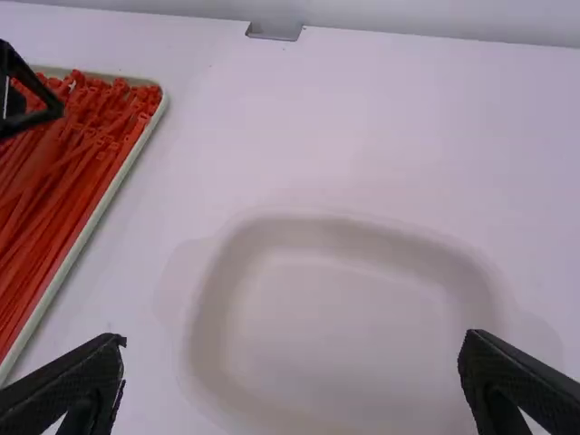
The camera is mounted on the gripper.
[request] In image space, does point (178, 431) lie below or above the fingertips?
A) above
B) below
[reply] B
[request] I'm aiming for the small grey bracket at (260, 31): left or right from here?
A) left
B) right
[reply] A
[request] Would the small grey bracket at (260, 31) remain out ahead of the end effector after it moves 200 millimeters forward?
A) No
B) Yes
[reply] B
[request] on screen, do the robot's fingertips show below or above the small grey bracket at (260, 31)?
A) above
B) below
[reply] B
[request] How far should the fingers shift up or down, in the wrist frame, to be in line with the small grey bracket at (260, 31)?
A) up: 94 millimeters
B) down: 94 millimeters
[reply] A
